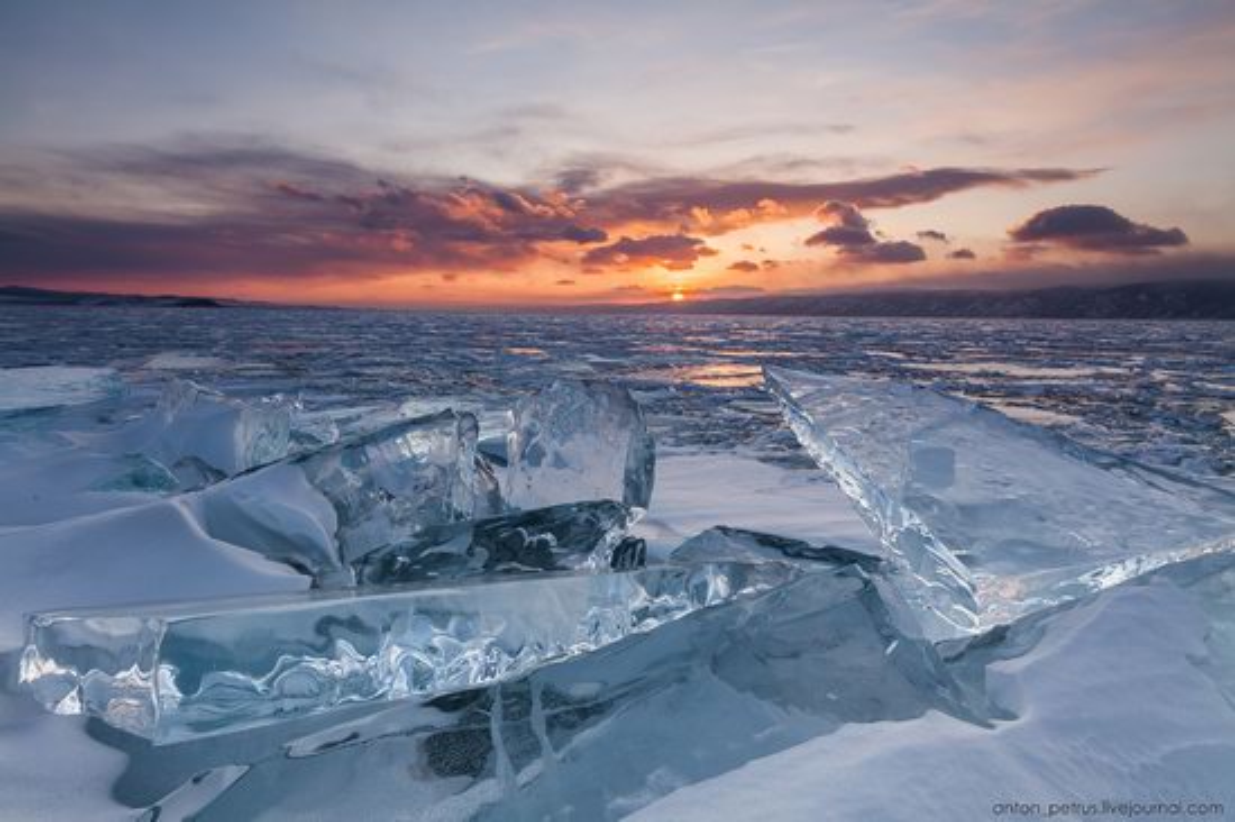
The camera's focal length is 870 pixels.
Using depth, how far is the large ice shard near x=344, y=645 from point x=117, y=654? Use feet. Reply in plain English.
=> It comes to 1.1 feet.
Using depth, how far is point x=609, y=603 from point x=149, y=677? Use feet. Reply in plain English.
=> It comes to 2.2 feet.
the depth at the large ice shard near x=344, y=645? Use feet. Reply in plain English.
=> The depth is 4.2 feet.
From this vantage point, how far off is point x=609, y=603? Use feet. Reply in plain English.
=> 4.5 feet, roughly.
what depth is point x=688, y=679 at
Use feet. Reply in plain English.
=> It's roughly 4.6 feet from the lens.
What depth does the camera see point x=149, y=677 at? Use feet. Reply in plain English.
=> It's roughly 4.0 feet from the lens.
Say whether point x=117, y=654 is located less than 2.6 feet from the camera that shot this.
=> no
